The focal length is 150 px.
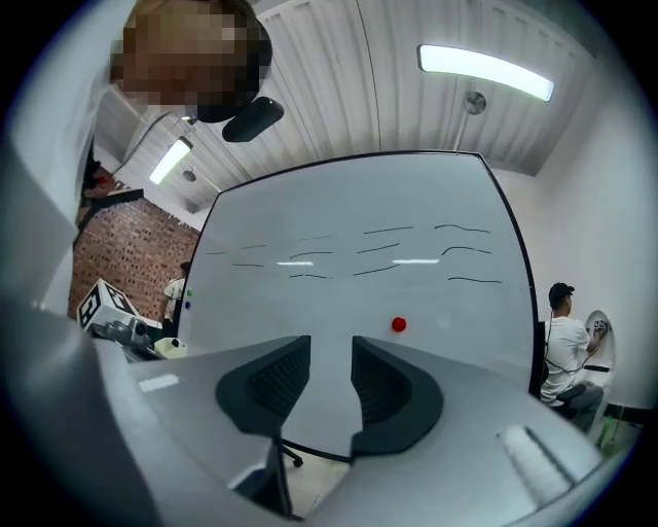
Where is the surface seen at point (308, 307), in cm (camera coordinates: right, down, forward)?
(-5.4, 11.3, 37.5)

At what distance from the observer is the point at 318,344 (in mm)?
338

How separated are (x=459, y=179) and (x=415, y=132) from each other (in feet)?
5.356

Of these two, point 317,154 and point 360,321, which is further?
point 317,154

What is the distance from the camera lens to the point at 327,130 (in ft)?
4.804

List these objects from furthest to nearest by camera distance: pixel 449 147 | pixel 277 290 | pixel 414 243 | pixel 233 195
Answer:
1. pixel 449 147
2. pixel 233 195
3. pixel 277 290
4. pixel 414 243

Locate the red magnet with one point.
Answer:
(400, 325)

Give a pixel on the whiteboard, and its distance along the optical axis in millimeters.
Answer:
[350, 277], 374 millimeters

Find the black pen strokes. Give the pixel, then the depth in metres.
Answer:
[387, 246], 0.376 metres

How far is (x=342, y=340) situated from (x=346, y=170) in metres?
0.536

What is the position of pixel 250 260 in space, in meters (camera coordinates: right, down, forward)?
(-0.266, -0.003, 0.481)

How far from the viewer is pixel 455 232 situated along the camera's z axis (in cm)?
33.5

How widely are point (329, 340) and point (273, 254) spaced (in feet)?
0.965

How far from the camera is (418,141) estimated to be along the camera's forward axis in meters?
1.421

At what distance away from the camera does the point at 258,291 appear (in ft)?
1.414

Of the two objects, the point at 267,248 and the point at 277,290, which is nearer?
the point at 277,290

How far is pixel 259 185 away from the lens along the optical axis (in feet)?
2.042

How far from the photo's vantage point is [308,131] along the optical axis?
148.1 cm

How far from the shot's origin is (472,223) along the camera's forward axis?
327mm

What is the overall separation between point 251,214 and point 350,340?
563 mm
